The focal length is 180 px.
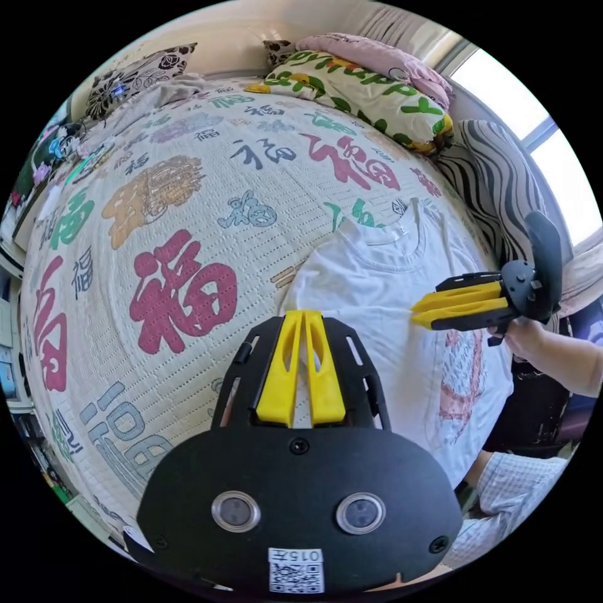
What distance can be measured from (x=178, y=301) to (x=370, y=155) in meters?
0.475

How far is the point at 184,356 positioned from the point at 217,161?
0.271 meters

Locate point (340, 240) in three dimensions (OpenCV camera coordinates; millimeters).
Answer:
(42, -78, 192)

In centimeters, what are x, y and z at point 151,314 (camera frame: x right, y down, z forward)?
(-14.9, 0.6, 13.3)

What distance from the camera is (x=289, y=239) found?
0.188m

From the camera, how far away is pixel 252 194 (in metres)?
0.189

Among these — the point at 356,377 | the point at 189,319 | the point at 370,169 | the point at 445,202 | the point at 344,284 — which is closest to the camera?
the point at 356,377

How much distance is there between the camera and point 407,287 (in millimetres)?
224

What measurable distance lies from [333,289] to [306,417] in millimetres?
136

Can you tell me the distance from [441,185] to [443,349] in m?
0.599

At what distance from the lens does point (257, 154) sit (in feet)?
0.691

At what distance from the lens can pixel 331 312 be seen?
0.181m

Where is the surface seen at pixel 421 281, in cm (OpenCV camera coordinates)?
(18.0, -4.1, 23.7)

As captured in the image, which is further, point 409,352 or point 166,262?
point 409,352

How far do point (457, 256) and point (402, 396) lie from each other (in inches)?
13.58

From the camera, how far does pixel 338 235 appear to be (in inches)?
7.56

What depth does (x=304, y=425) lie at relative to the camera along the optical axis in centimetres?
15.3

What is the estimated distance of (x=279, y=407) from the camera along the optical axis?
0.207 ft

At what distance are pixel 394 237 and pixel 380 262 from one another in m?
0.064

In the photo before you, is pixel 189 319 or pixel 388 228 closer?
pixel 189 319

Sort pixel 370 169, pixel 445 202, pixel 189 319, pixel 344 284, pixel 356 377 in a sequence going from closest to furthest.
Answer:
pixel 356 377
pixel 189 319
pixel 344 284
pixel 370 169
pixel 445 202

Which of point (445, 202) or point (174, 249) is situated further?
point (445, 202)

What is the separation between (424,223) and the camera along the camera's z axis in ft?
0.938
